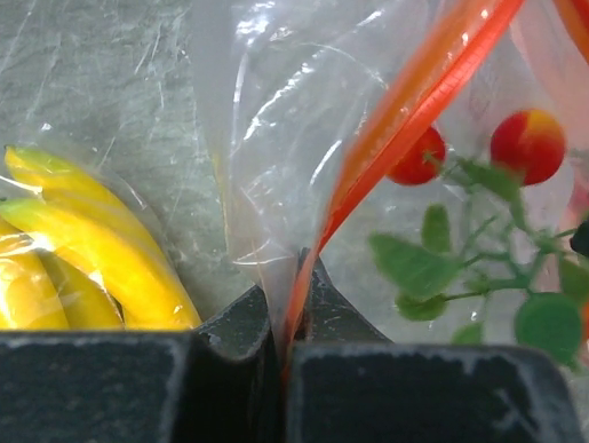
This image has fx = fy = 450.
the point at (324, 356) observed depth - 34 mm.
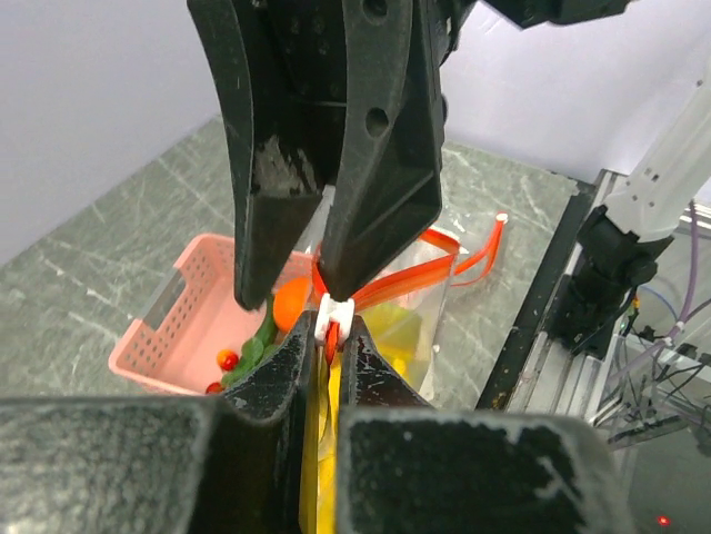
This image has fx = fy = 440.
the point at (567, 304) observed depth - 571 mm.
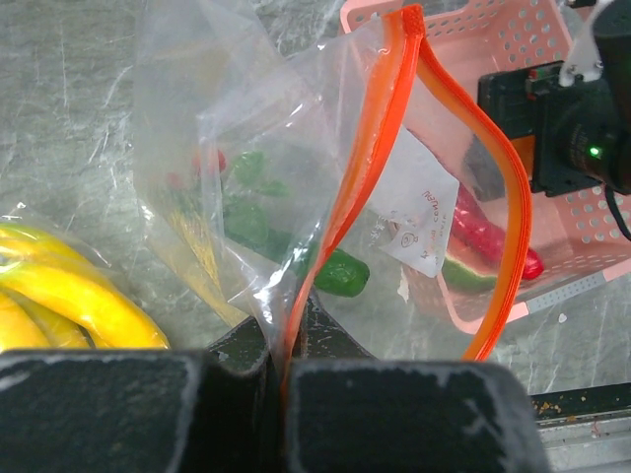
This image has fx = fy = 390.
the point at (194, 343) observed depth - 341 mm.
